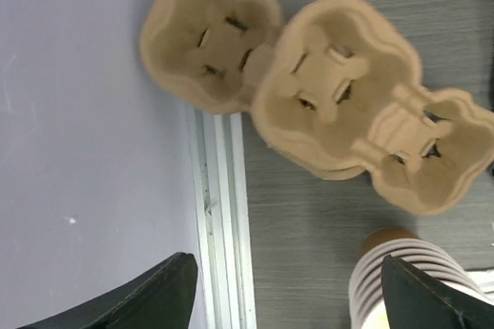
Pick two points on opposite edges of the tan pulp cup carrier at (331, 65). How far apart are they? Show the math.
Actual span ≈ 10.7 cm
Opposite edges: (281, 153), (368, 4)
Apparent span = √((368 − 281)² + (153 − 4)²) = 173 px
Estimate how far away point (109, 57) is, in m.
0.272
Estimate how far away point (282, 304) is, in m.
0.407
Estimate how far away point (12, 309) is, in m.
0.191
